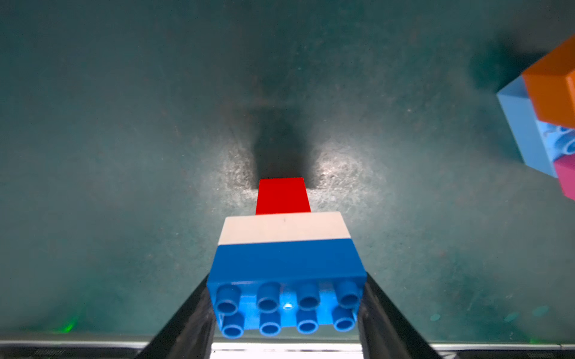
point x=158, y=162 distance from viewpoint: 0.14 m
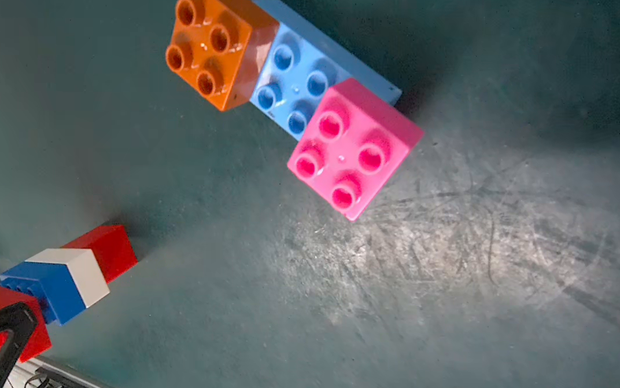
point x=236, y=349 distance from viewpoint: 0.26 m
